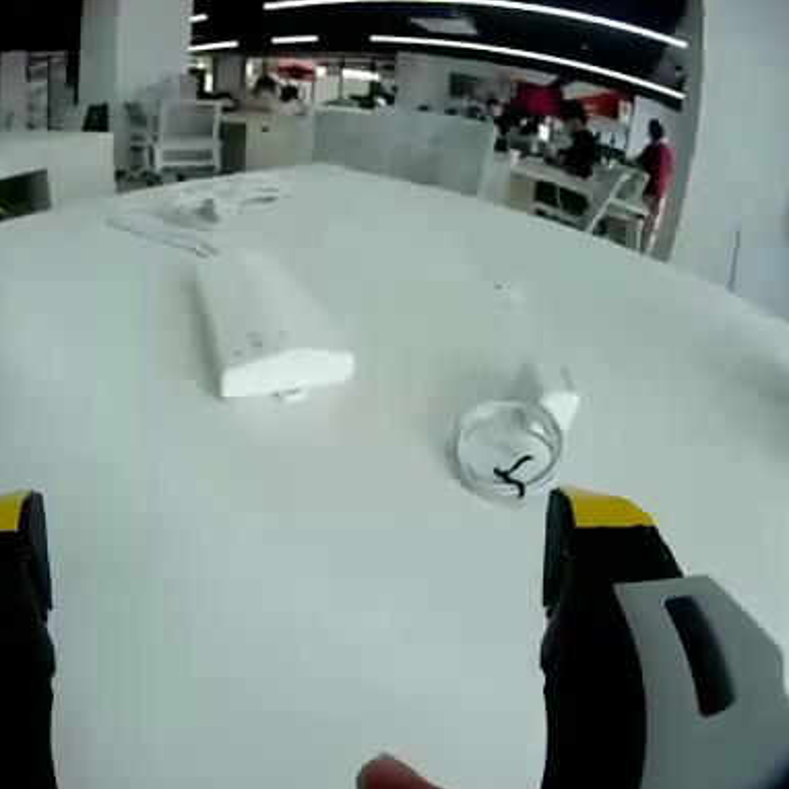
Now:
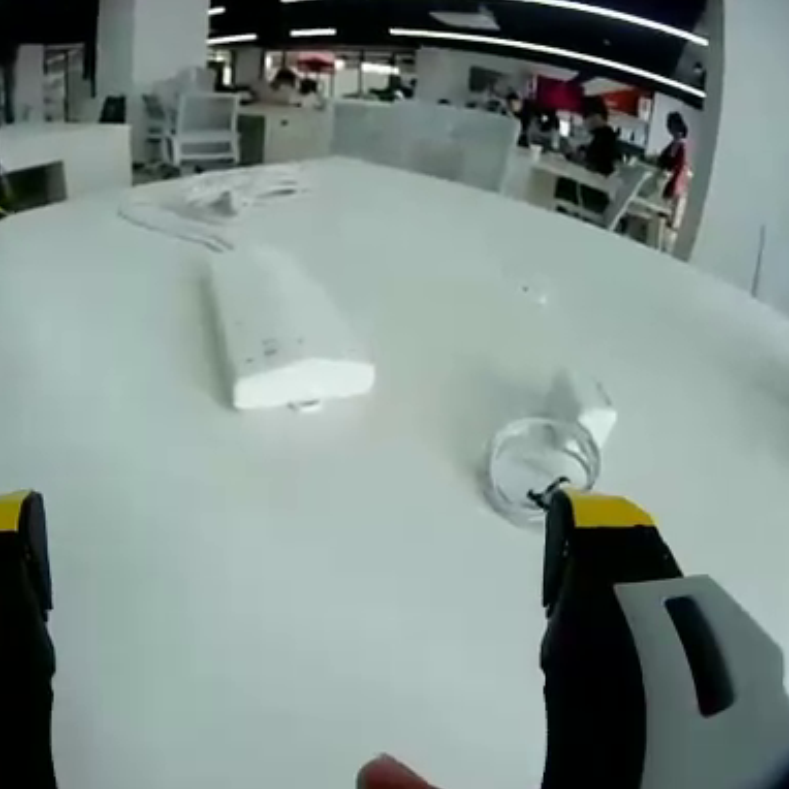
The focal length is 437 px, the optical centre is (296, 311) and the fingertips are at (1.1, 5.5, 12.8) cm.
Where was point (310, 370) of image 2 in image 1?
[293, 360]
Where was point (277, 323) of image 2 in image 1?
[262, 319]
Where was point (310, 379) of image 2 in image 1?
[294, 368]
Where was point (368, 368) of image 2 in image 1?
[348, 358]
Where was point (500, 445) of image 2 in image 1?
[468, 427]
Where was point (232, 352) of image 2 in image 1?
[221, 347]
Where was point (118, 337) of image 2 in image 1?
[111, 337]
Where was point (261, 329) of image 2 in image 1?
[246, 324]
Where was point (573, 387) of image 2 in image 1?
[537, 373]
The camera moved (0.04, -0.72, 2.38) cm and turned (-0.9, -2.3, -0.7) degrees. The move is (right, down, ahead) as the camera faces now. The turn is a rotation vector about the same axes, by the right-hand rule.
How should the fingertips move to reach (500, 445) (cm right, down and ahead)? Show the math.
Match in image 1: (468, 427)
Lens distortion: too large to triangulate
Depth ≈ 23.6 cm
Right of the camera ≈ 12.4 cm
Down from the camera ≈ 8.1 cm
Offset = (right, down, depth) - fingertips = (12.4, 8.1, 23.6) - (1.1, 5.5, 12.8) = (11.3, 2.6, 10.8) cm
Between the fingers? no
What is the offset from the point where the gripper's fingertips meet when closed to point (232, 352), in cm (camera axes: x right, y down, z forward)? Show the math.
Match in image 1: (221, 347)
Lens distortion: small
With the camera's turn undone = (221, 347) rotated by (0.9, 2.3, 0.7) degrees = (239, 339)
Disparity in y = 339 - 352 = -13 px
Pixels from centre = 339 - 311 = 28 px
Depth = (focal length × move down - pixels from centre × move ahead) / disparity = (437 × (-0.72) - 28 × 2.38) / (-13) = (-314.64 - 66.64) / (-13) = -381.28 / (-13) = 29.3 cm
Right of the camera = (x - centre x) × depth / focal length = (232 - 296) × 29.3 / 437 = -4.3 cm
Down from the camera = (y - centre y) × depth / focal length = (352 - 311) × 29.3 / 437 = 2.7 cm
Offset = (right, down, depth) - fingertips = (-4.3, 2.7, 29.3) - (1.1, 5.5, 12.8) = (-5.4, -2.8, 16.5) cm
Between the fingers? no
